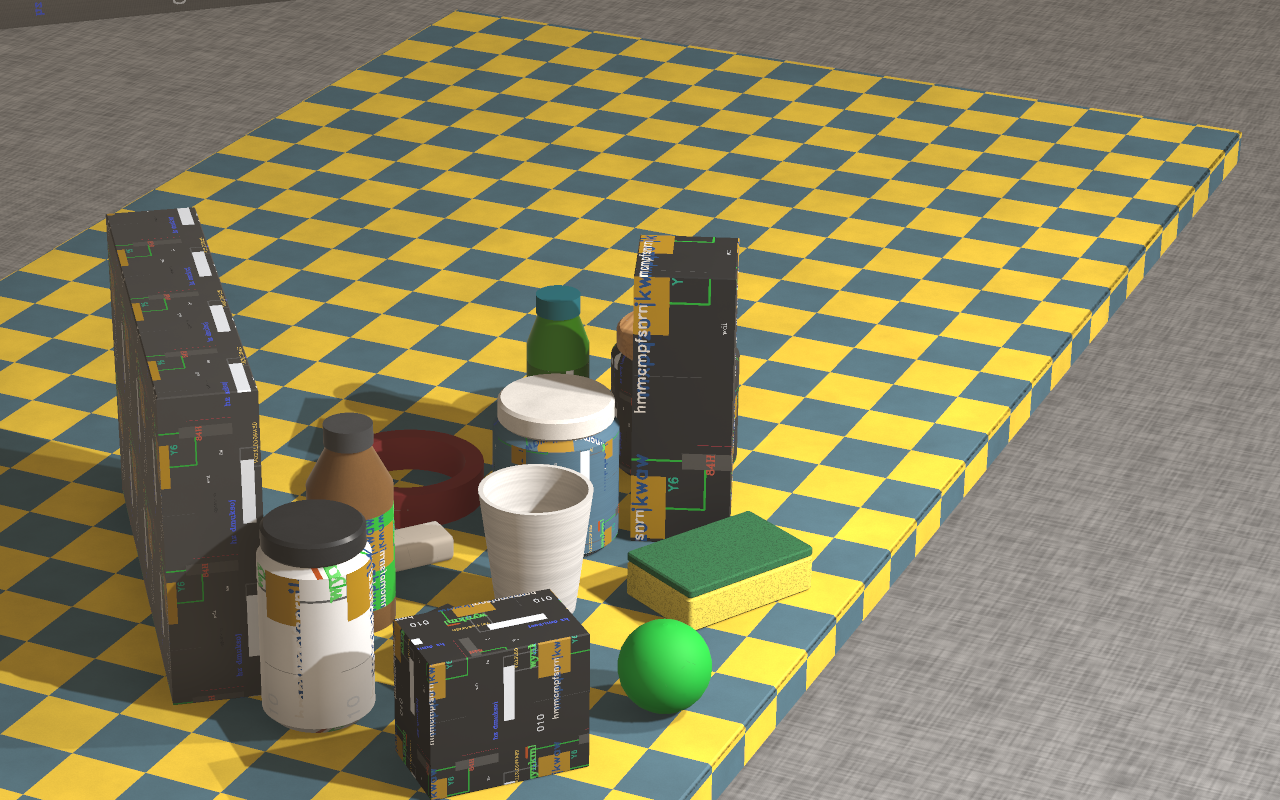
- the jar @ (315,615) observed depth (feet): 5.8
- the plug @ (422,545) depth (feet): 6.6
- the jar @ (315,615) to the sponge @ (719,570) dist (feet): 0.9
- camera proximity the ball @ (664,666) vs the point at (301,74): ball @ (664,666)
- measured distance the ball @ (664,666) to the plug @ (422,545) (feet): 0.8
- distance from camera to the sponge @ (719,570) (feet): 6.4
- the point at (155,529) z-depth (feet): 6.1
